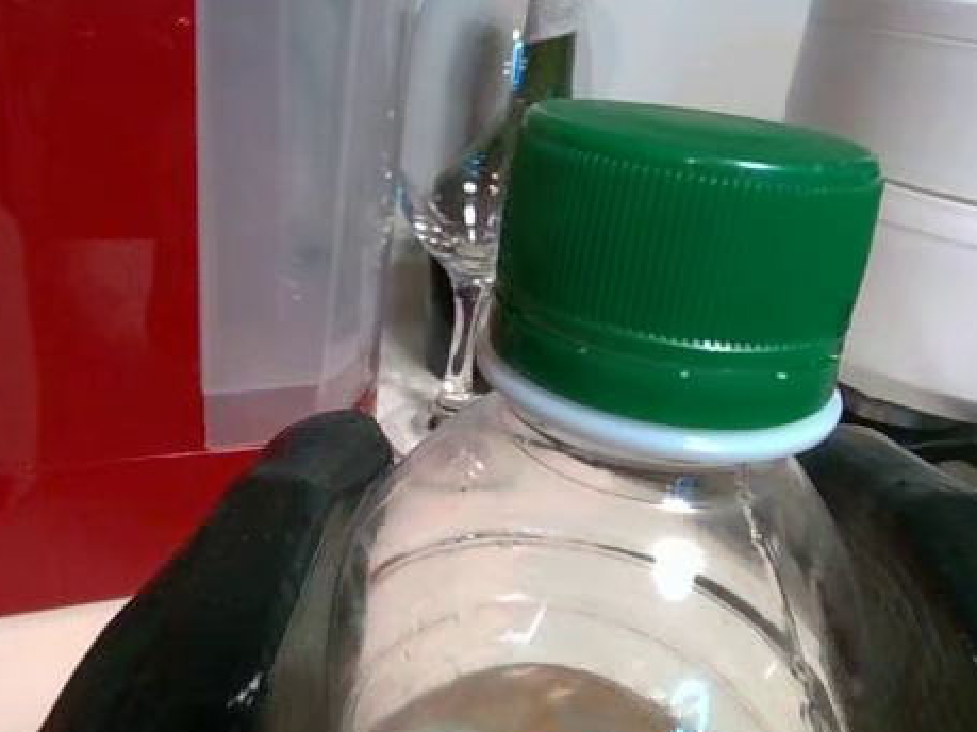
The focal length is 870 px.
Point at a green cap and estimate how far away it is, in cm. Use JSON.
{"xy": [684, 260], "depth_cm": 5.9}
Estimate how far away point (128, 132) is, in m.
0.193
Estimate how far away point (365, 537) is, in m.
0.077
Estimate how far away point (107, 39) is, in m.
0.183
